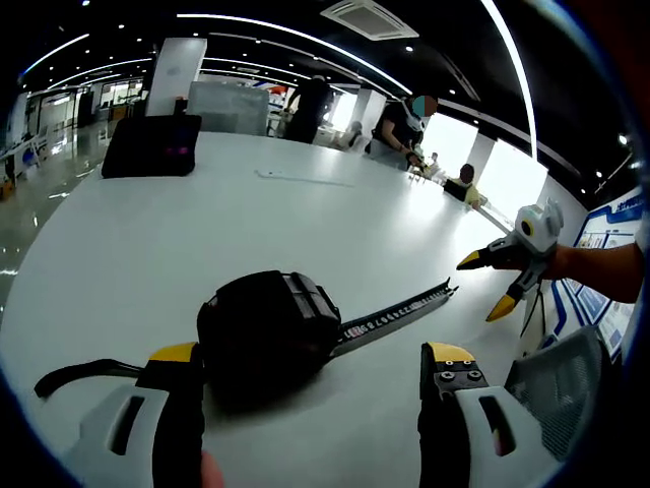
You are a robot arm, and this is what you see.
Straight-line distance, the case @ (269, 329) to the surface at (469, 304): 14.2 inches.
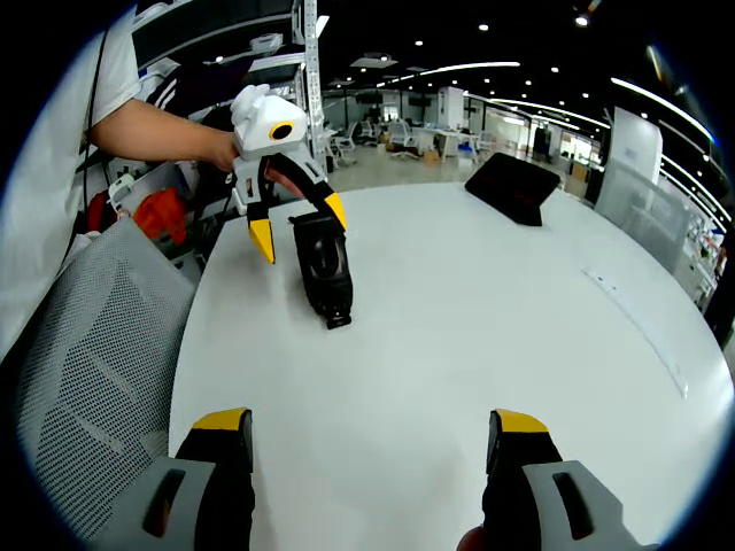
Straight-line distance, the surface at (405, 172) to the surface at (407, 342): 135.6 inches.
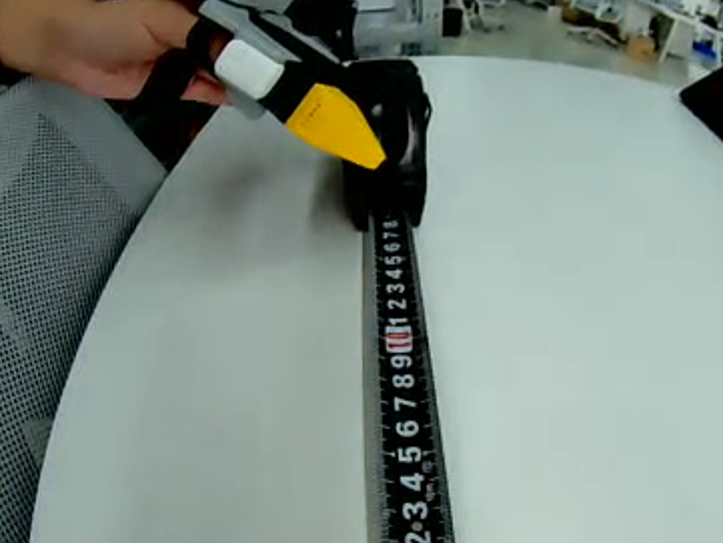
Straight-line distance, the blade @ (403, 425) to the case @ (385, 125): 5.8 inches.
